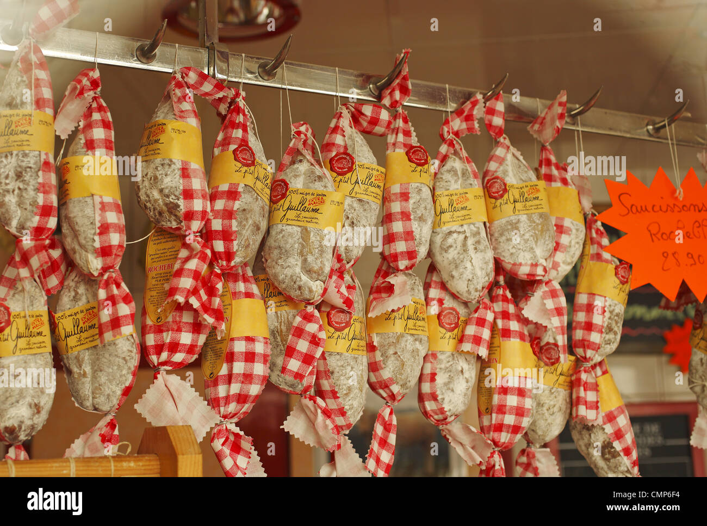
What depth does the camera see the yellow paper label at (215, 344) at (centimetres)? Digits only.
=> 100.5
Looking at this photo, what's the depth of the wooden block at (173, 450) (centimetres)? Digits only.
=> 85.1
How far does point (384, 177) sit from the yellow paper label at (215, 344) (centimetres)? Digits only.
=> 26.1
